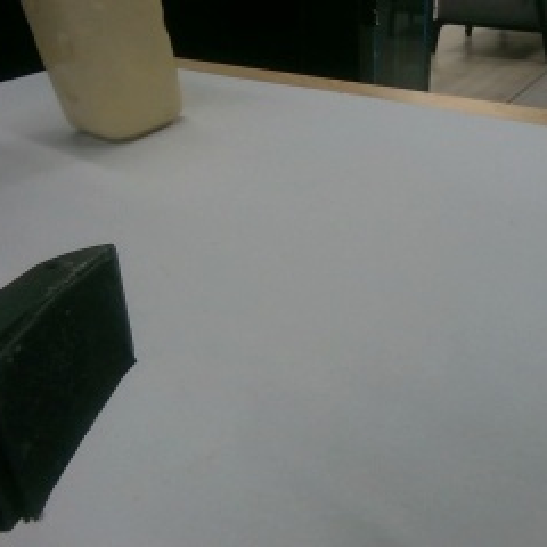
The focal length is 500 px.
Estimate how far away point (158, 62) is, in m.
0.401
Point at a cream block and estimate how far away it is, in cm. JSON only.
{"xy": [110, 62], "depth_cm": 37.4}
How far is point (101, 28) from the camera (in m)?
0.360
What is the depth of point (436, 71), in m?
3.049
